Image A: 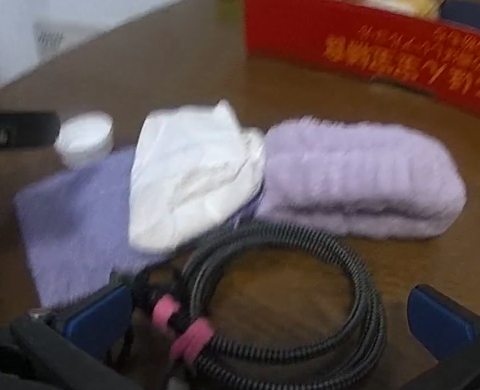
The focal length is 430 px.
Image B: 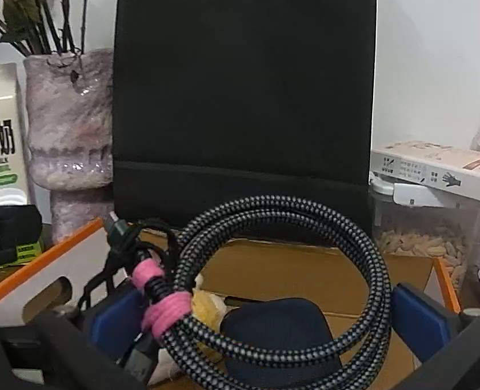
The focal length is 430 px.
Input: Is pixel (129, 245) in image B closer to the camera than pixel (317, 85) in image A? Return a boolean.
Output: True
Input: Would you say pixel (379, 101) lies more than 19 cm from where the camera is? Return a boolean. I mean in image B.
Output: True
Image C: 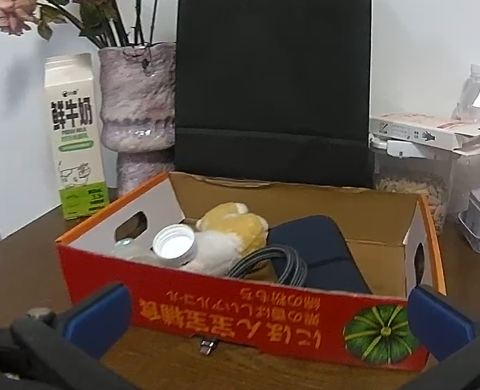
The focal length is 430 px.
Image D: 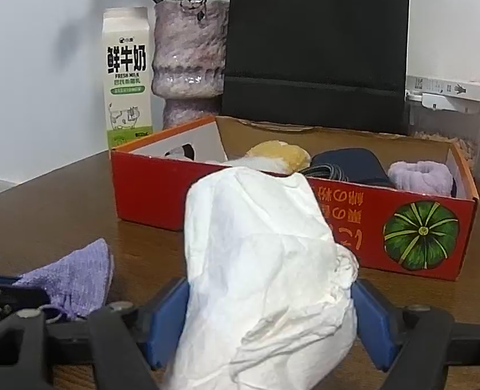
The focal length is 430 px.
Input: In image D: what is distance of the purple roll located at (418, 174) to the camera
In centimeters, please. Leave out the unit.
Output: 37.3
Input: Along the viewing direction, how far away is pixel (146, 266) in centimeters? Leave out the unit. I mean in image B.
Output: 13.5
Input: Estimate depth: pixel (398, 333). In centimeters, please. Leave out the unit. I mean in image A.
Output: 16.8
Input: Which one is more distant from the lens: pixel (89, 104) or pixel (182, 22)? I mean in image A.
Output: pixel (182, 22)
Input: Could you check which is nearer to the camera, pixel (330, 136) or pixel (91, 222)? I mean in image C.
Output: pixel (91, 222)
